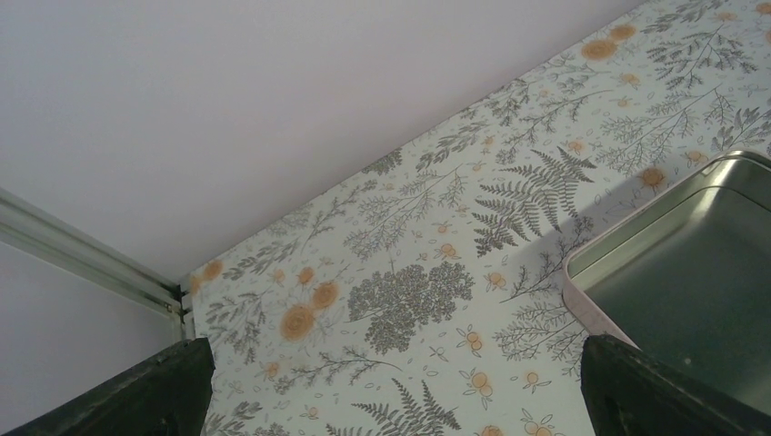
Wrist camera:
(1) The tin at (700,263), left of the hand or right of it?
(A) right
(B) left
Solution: (A)
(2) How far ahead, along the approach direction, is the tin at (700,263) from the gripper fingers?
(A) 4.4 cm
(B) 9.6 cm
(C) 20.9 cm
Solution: (C)
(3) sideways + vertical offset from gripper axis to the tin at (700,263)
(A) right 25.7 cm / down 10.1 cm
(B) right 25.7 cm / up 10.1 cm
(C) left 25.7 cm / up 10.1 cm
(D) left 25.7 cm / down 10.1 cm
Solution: (A)
